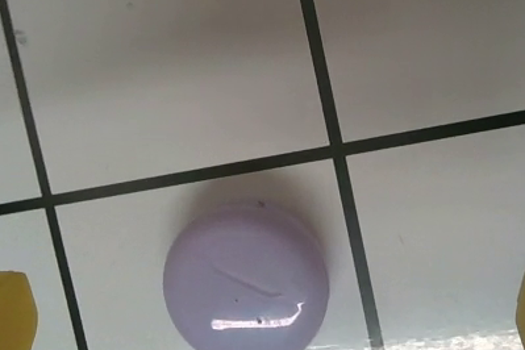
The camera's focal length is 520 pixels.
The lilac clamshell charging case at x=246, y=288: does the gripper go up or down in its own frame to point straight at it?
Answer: down
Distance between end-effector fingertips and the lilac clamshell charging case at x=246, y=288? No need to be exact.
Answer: around 6 centimeters
